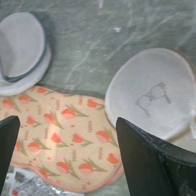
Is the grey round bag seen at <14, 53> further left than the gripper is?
yes
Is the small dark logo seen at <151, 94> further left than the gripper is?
no
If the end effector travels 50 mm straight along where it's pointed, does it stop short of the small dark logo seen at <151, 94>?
yes
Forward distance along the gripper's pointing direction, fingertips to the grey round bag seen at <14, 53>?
27.0 cm
